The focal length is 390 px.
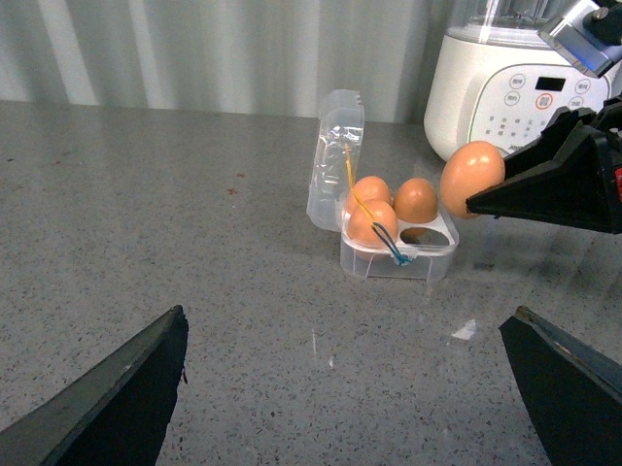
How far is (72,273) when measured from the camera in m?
0.319

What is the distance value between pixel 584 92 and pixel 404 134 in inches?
12.07

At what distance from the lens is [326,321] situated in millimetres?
283

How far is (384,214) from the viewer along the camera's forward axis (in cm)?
31.5

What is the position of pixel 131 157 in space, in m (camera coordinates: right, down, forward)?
(-0.250, -0.114, 0.541)

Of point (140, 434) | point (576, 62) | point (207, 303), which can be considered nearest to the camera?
point (140, 434)

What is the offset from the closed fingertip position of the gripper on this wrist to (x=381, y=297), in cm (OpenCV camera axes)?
(4.8, 2.5, 20.7)

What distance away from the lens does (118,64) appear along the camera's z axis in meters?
0.708

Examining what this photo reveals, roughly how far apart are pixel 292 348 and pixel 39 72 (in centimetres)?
78.2

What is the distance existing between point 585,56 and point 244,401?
0.284 metres

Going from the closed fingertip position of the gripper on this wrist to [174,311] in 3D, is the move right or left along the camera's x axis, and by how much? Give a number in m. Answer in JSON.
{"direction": "left", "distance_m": 0.043}

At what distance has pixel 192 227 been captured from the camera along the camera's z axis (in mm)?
390

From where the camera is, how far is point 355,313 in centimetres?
29.2

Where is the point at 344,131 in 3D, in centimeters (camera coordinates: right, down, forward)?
(2.4, -7.4, 26.6)

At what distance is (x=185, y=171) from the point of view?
0.509 m

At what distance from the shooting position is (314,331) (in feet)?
0.899

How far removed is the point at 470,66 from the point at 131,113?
61.2 cm

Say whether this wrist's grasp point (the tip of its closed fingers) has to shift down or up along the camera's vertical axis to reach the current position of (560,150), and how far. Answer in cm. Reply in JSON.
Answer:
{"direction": "up", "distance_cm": 7.4}

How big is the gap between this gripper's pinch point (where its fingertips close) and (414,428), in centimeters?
14.8

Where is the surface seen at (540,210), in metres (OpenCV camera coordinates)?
(0.147, -0.018, 0.246)

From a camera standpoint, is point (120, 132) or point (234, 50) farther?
point (234, 50)

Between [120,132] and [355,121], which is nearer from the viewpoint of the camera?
[355,121]

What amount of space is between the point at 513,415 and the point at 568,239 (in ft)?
0.855

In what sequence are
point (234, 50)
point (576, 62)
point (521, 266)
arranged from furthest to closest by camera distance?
point (234, 50)
point (521, 266)
point (576, 62)

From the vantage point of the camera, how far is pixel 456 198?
0.936 ft

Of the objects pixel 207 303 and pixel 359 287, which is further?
pixel 359 287

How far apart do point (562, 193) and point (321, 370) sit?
18.4 centimetres
